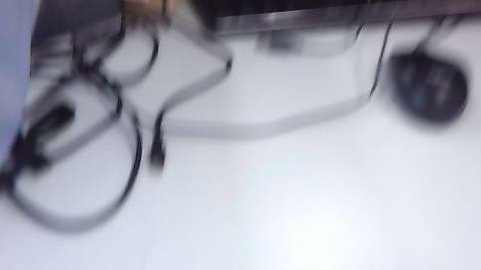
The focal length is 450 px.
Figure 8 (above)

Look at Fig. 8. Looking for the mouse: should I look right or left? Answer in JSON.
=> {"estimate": "right"}
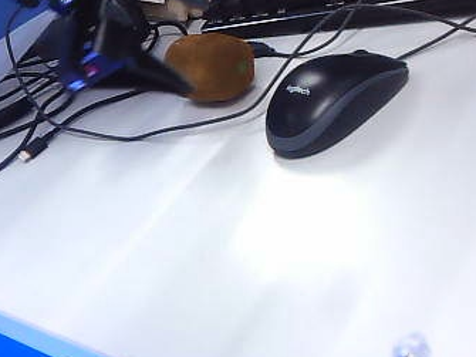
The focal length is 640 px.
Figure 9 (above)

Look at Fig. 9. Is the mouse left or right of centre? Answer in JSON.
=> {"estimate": "right"}
